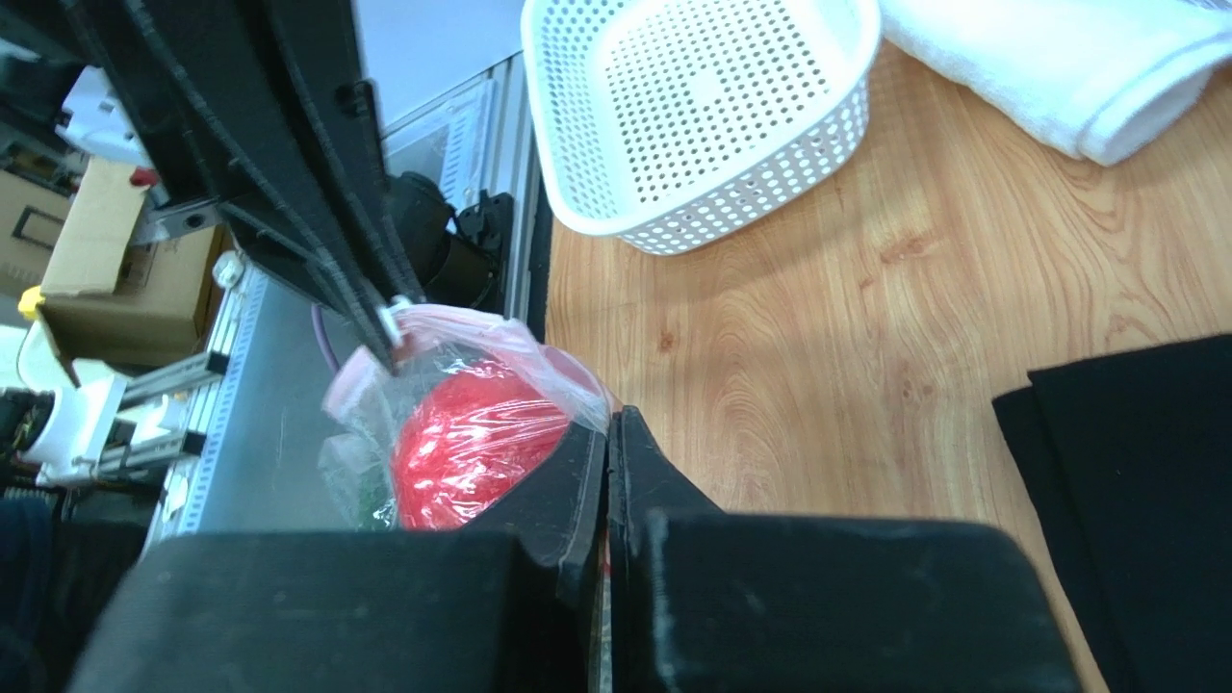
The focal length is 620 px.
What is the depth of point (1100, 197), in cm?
33.2
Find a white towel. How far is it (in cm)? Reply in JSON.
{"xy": [1092, 68], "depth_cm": 30.0}
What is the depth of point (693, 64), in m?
0.54
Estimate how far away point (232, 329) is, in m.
0.86
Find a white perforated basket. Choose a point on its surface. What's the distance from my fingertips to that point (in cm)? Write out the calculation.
Where the fingertips would meet: at (605, 416), depth ≈ 14.9 cm
White perforated basket: at (699, 94), depth ≈ 52.5 cm
Ahead = object depth - fingertip depth = 52.5 - 14.9 = 37.6 cm
Right of the fingertips ≈ 7.8 cm
Down from the fingertips ≈ -22.9 cm
Distance = sqrt(ahead^2 + right^2 + down^2) = sqrt(37.6^2 + 7.8^2 + (-22.9)^2) = 44.7 cm
